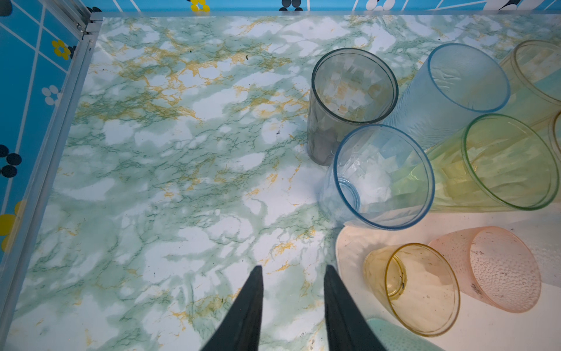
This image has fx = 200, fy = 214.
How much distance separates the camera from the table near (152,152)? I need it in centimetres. About 29.8 centimetres
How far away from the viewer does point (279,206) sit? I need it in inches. About 11.2 inches
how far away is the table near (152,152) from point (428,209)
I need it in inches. About 13.9 inches
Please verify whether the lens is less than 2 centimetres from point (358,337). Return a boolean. False
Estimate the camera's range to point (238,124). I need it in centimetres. About 32.2 centimetres
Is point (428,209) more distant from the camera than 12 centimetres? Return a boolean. True
